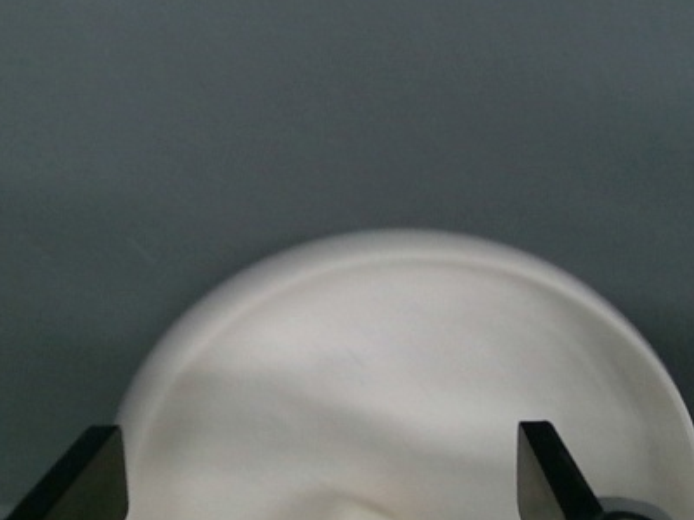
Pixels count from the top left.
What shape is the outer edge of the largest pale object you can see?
Its outer edge is curved and rounded, like part of a circle.
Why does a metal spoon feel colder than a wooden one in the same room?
Metal conducts heat away from your skin faster than wood does.
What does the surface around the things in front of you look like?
It is a plain, dark grey surface with a slightly bluish tint.
Which has the lower depth value, point x=309, y=23 or point x=70, y=394? Reply in plain English.
Closer: point x=309, y=23
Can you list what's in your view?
A white dish and your gripper's fingers
Work out how far point x=309, y=23 is from the plate at x=412, y=363. In m, please. Reply in plain English.
roughly 0.124m
